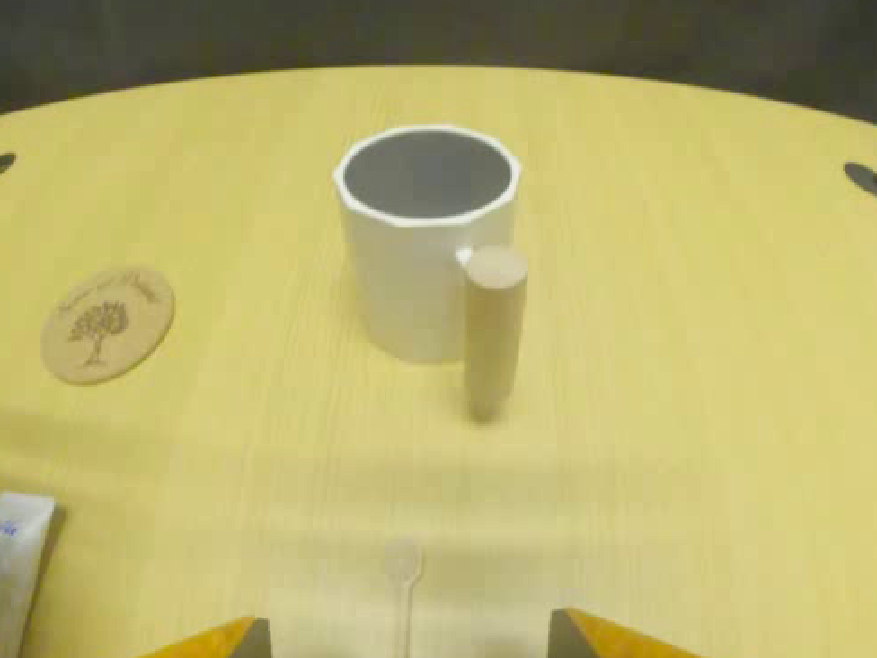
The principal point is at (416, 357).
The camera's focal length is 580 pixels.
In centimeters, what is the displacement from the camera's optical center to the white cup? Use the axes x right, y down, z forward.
(0.5, -5.3, 22.4)
